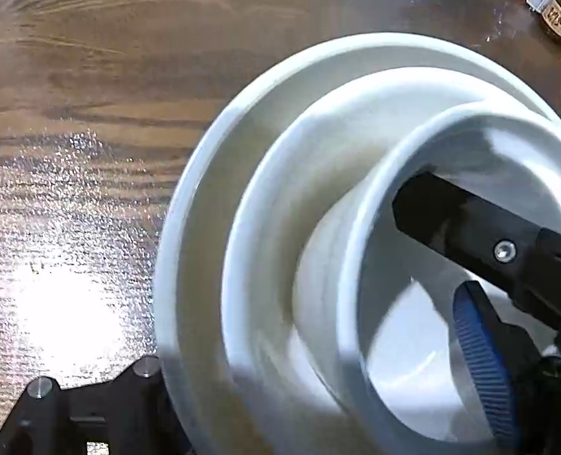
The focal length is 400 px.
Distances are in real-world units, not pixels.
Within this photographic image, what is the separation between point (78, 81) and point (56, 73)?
0.018m

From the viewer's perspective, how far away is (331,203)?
0.308 feet

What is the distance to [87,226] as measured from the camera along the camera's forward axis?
16.6 centimetres

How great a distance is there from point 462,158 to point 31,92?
0.729 ft

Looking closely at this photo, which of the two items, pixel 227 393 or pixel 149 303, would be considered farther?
pixel 149 303

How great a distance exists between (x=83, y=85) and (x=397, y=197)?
186 millimetres

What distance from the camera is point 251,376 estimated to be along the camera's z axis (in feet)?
0.252

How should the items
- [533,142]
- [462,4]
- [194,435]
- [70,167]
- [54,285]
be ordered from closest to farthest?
[194,435], [533,142], [54,285], [70,167], [462,4]

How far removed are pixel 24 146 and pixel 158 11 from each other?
129 millimetres

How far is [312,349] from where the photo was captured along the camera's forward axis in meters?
0.081

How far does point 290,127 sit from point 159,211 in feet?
0.362

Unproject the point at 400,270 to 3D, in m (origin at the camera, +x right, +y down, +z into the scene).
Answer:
(0.035, 0.013, 0.114)

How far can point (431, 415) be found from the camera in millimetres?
92

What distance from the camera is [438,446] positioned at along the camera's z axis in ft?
0.245

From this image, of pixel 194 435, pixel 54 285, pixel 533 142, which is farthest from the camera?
pixel 54 285

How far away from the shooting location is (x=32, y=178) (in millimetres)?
168

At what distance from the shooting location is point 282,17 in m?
0.256

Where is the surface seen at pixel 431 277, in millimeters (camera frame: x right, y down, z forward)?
(46, 16, 115)

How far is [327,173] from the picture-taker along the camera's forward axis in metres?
0.091

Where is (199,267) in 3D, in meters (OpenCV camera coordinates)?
(-0.016, 0.008, 0.079)

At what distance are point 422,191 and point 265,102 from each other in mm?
46

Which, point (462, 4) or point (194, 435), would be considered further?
point (462, 4)
